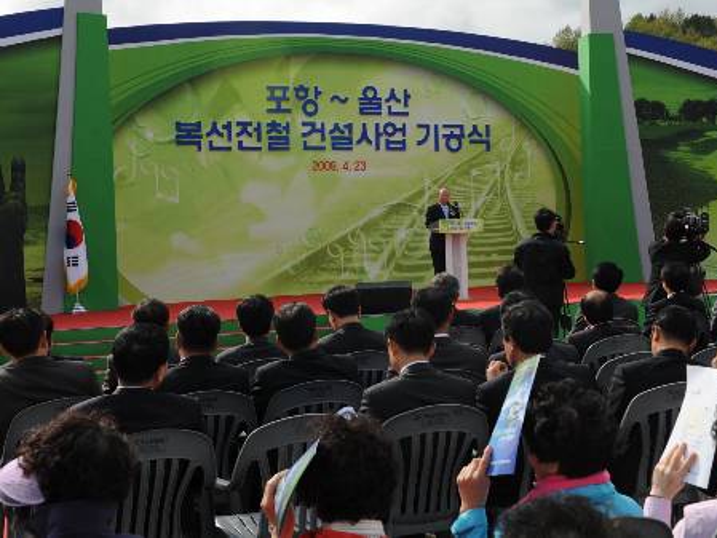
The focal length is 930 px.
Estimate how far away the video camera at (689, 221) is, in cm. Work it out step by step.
Opposite edges: (671, 215), (709, 215)
Real size ≈ 27.7 cm
Apparent size = 709 - 671 = 38 px
Depth = focal length × real size / apparent size = 930 × 27.7 / 38 = 677.9 cm
